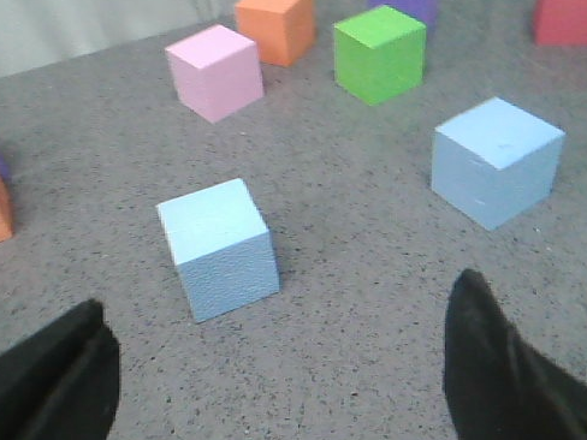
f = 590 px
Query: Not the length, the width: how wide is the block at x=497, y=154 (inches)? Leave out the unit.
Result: 3.7
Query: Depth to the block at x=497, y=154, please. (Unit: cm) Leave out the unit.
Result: 38.4
